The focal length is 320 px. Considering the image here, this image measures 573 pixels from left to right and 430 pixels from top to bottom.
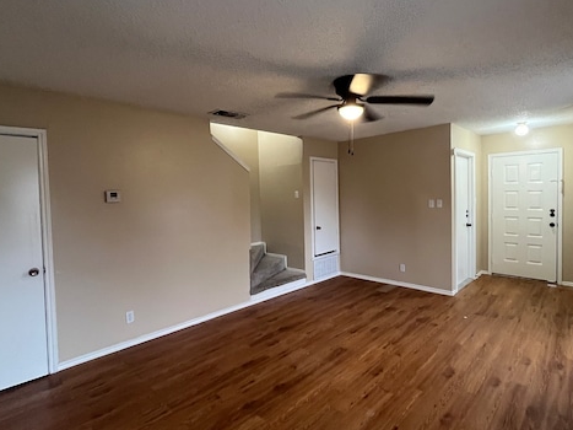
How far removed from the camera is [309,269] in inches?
212

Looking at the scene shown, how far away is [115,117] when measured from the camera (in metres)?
3.37

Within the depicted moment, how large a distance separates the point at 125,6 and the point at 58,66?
1.17m

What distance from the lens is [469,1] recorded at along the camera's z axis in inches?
58.2

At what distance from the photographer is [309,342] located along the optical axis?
11.0 ft

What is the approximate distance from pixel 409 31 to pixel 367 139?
356 cm

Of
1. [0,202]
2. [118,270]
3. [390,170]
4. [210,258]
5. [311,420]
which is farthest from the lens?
[390,170]

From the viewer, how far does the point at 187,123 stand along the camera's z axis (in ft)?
12.6

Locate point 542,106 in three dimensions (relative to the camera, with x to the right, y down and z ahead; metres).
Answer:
(2.96, -1.25, 3.34)

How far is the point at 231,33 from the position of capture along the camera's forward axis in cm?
188

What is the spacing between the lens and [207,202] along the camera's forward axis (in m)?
4.08

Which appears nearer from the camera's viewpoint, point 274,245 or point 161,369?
point 161,369

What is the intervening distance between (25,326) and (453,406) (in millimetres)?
3528

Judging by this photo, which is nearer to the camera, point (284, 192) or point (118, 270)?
point (118, 270)

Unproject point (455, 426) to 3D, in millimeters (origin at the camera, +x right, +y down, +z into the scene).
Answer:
(1122, 1388, 2037)

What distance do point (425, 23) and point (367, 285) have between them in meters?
4.18

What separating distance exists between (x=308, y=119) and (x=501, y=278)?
424 centimetres

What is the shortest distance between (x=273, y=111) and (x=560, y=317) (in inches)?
164

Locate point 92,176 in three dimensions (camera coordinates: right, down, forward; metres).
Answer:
(-1.84, -0.38, 3.26)

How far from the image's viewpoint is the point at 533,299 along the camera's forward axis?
4134 mm

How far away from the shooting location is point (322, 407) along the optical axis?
2.34 metres

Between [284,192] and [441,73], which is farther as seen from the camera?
[284,192]

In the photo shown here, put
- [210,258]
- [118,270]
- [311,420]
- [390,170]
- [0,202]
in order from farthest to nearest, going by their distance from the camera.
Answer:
[390,170] > [210,258] > [118,270] > [0,202] > [311,420]
